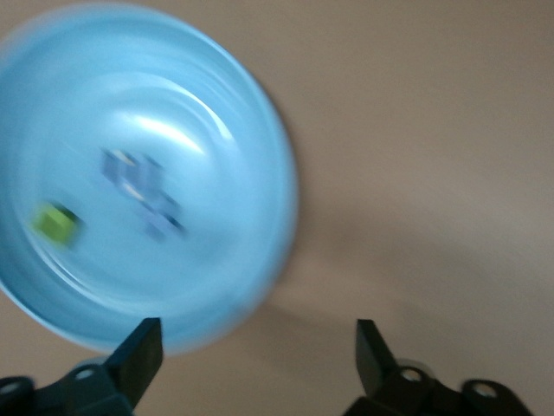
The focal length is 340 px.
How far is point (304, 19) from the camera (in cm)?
19.8
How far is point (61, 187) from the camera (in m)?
0.21
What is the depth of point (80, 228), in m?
0.22
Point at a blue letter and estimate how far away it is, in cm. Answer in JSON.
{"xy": [143, 191], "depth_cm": 21.1}
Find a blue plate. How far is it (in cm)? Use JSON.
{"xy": [217, 261], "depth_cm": 21.2}
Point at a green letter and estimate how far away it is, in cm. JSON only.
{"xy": [56, 221], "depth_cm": 21.5}
